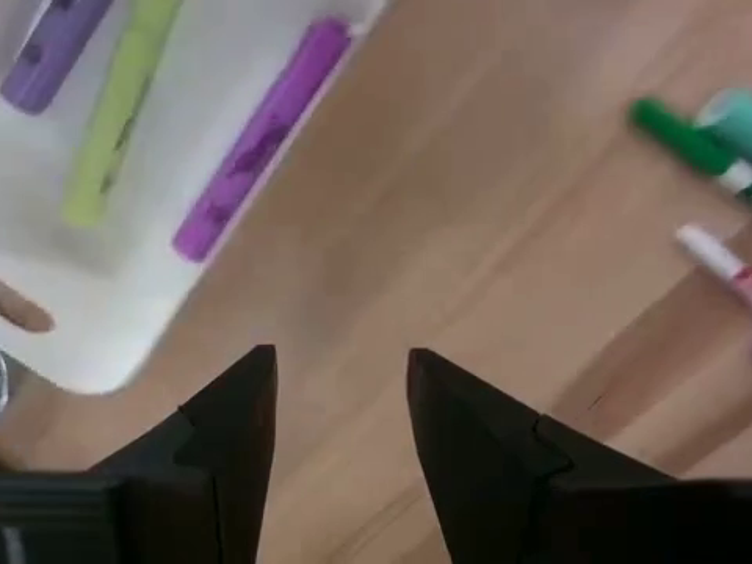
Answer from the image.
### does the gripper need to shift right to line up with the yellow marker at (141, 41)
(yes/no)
no

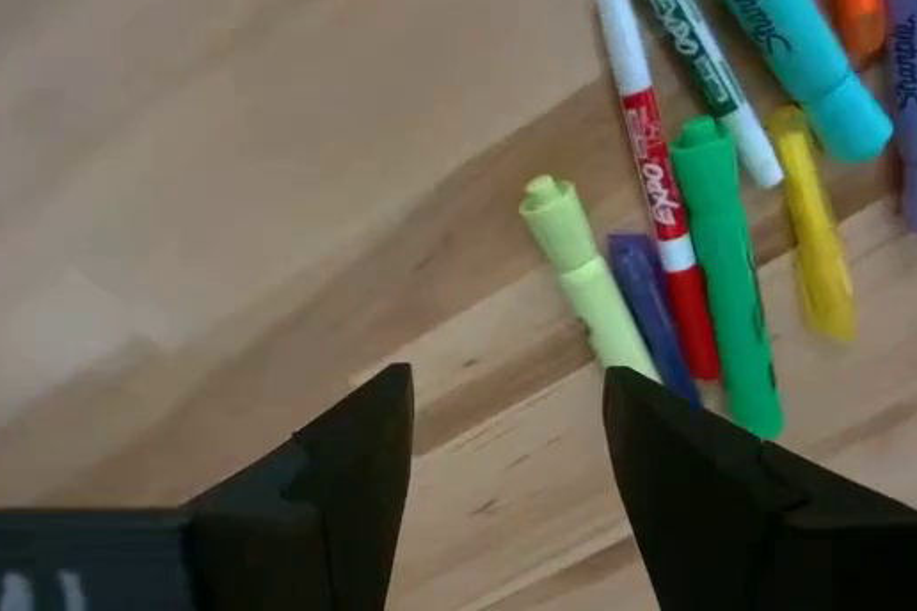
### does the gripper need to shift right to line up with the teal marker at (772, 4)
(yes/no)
yes

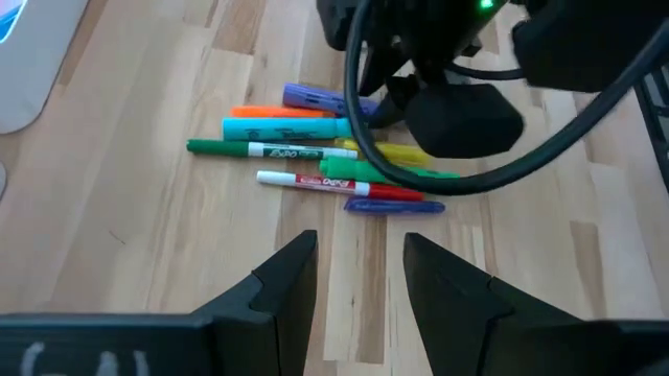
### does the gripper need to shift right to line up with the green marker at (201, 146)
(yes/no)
no

